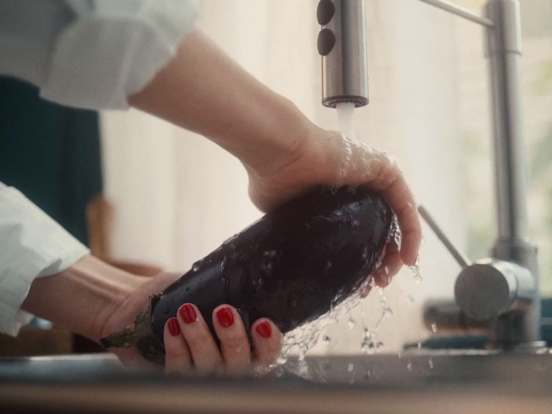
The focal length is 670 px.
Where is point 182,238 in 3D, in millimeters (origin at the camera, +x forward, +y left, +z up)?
(1281, 178, -59)

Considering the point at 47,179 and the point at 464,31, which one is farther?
the point at 47,179

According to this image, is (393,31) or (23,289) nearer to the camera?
(23,289)

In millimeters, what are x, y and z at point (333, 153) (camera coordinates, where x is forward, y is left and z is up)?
(520, -44, 42)

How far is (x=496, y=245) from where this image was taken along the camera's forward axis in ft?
2.40

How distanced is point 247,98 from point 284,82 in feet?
2.04

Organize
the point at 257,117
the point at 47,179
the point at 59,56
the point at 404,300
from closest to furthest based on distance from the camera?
the point at 59,56 → the point at 257,117 → the point at 404,300 → the point at 47,179

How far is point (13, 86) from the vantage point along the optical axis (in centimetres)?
185

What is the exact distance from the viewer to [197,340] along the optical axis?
52cm

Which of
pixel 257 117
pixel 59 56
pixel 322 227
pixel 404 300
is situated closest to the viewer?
pixel 59 56

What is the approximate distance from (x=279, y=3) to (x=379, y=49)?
0.69 ft

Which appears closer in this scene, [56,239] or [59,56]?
[59,56]

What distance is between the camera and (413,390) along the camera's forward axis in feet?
0.68

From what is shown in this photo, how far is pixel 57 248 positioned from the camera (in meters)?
0.71

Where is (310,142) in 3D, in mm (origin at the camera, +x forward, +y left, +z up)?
(489, -25, 47)

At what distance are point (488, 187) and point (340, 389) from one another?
0.97 m

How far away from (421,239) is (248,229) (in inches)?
6.9

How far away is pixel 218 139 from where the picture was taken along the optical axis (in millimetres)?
429

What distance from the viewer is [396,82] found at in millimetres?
1017

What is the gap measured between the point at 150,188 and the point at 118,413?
1252mm

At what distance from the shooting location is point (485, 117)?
3.66 feet

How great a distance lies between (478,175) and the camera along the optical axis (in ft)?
3.71

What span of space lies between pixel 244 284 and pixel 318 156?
0.37 feet
